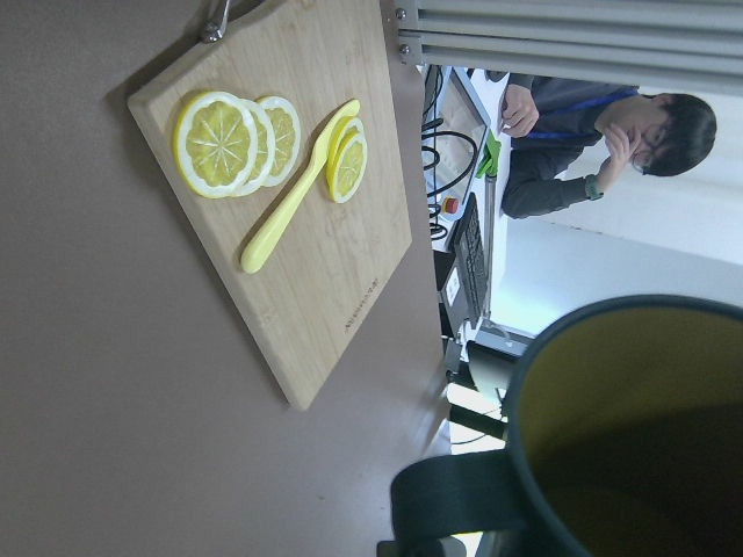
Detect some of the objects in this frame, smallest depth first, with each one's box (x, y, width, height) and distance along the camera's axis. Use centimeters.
1. lemon slice: [173, 92, 85, 106], 29.9 cm
2. lemon slice: [231, 100, 44, 96], 34.0 cm
3. lemon slice: [258, 96, 43, 91], 35.2 cm
4. yellow knife: [240, 99, 120, 175], 36.1 cm
5. lemon slice: [327, 116, 38, 50], 41.3 cm
6. lemon slice: [326, 131, 42, 72], 43.3 cm
7. wooden cutting board: [129, 0, 282, 410], 47.4 cm
8. black keyboard: [453, 193, 35, 133], 121.0 cm
9. green object: [476, 130, 26, 48], 121.2 cm
10. wristwatch: [585, 174, 19, 27], 146.9 cm

